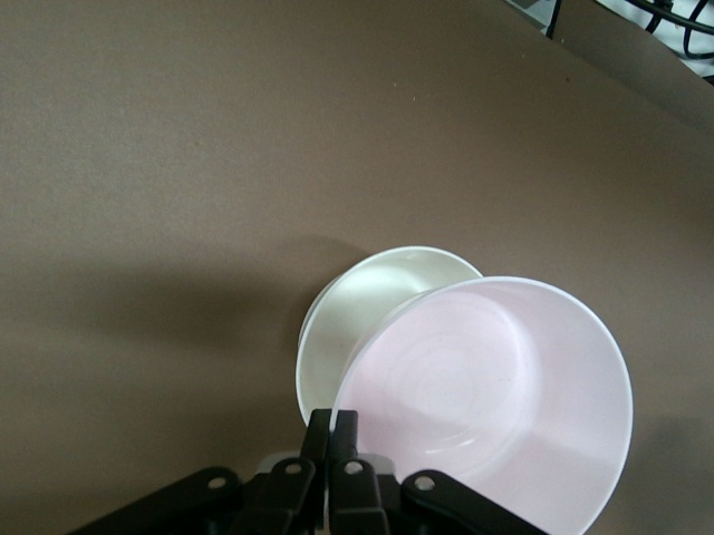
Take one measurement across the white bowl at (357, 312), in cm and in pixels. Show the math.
Physical size: about 10.5 cm
Edges: (295, 374), (440, 250)
Size in pixels = sqrt((440 - 295)^2 + (374 - 250)^2) = 191 px
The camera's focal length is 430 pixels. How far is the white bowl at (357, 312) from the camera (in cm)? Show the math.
Distance from the camera = focal length * physical size / size in pixels = 430 * 10.5 / 191 = 23.6 cm
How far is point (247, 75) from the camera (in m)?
0.207
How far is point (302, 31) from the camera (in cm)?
21.4
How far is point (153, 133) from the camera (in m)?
0.195
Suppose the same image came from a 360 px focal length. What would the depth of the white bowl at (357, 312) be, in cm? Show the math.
Distance from the camera = focal length * physical size / size in pixels = 360 * 10.5 / 191 = 19.8 cm
